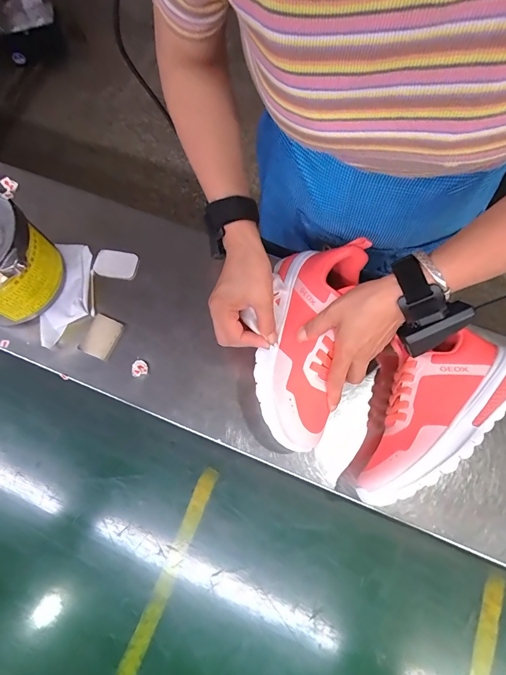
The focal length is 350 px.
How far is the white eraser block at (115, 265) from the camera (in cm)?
50.0
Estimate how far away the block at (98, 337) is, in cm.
47.0
